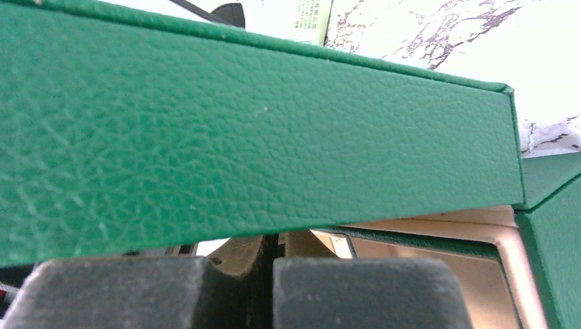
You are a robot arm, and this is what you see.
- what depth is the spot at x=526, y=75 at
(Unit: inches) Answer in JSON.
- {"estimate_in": 4.3}
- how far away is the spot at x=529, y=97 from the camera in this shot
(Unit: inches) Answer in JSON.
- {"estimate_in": 4.3}
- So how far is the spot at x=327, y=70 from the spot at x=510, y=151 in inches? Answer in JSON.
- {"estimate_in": 1.9}
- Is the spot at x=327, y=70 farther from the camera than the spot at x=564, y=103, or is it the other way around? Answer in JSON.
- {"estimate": "spot at x=564, y=103"}
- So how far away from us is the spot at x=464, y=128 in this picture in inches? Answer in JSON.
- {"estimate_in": 2.5}
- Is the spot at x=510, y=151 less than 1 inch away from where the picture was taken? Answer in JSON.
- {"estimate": false}
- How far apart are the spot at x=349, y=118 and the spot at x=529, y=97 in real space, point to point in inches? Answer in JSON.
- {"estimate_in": 3.9}
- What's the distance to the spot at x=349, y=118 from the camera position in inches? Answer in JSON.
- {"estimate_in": 2.1}
